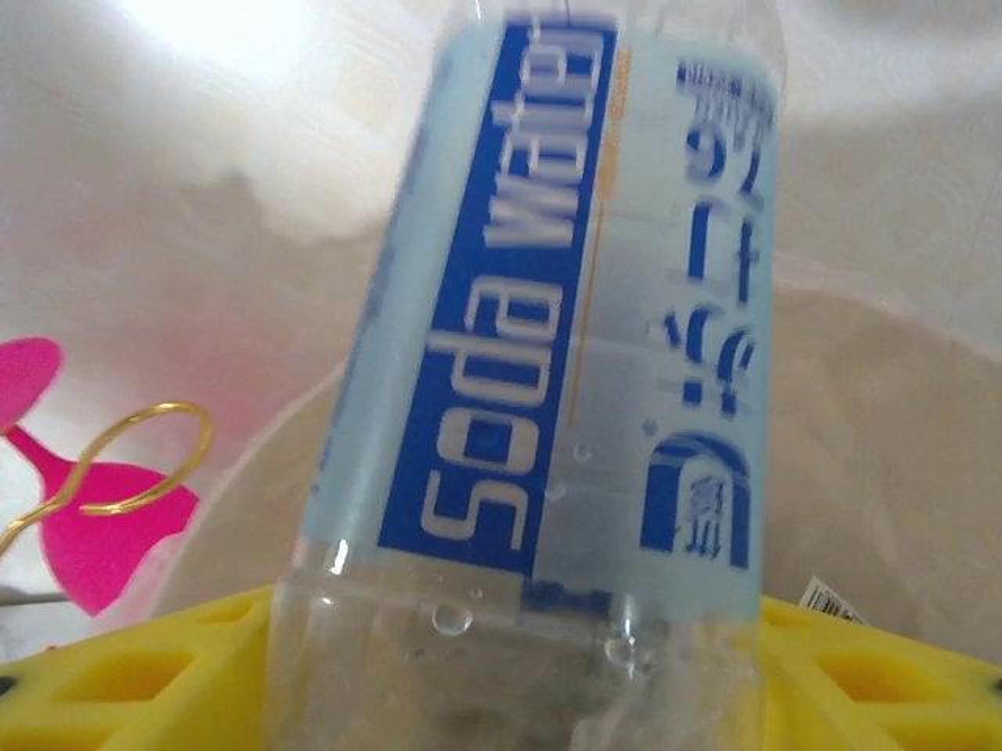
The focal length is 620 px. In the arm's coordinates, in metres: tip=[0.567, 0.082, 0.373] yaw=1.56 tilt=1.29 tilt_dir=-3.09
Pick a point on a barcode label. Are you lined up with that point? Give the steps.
Barcode label: at (816, 595)
Spot straight below the gripper: (504, 618)
Error right in the image ~ 0.095 m
Error up in the image ~ 0.088 m
Image right, in the arm's axes = (cos(yaw), sin(yaw)) = (cos(1.56), sin(1.56)) = (0.011, 1.000)
Image up, in the arm's axes = (-sin(yaw), cos(yaw)) = (-1.000, 0.011)
Move = error right * image right + error up * image up = 0.095 * (0.011, 1.000) + 0.088 * (-1.000, 0.011) = (-0.087, 0.096) m
Goal = tip + move = (0.567, 0.082) + (-0.087, 0.096) = (0.480, 0.178) m
Distance to move = sqrt((-0.087)**2 + 0.096**2) = 0.130 m
Lined up (within 0.02 m)? 0.130 >= 0.02, so no
